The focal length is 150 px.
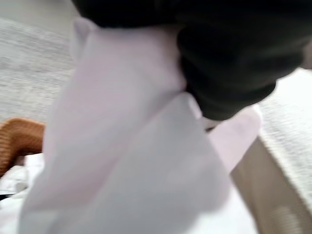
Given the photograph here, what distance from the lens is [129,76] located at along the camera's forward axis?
2.57 inches

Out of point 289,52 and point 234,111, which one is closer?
point 289,52

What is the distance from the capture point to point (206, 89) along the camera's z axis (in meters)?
0.07

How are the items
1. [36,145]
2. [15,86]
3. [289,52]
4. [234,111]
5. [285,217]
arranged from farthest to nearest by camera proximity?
[15,86] > [36,145] > [285,217] > [234,111] > [289,52]

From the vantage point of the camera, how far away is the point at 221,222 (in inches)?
2.50

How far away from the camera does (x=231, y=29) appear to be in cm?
4.9

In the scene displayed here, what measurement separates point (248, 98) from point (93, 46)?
0.07 metres

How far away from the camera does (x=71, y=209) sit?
82mm

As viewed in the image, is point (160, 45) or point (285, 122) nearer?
point (160, 45)

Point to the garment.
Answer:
(137, 171)

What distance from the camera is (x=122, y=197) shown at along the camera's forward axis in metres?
0.07

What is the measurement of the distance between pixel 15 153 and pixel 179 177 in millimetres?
433

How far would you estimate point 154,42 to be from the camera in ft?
0.20

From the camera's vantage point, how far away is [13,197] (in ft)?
0.67

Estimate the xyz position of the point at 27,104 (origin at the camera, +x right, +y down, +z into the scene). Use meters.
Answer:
(-0.519, -0.083, 0.597)

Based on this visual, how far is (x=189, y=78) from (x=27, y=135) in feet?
1.33

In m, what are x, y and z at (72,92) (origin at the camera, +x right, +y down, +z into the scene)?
(-0.038, -0.014, 0.066)

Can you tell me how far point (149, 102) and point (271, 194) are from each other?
12.95 inches
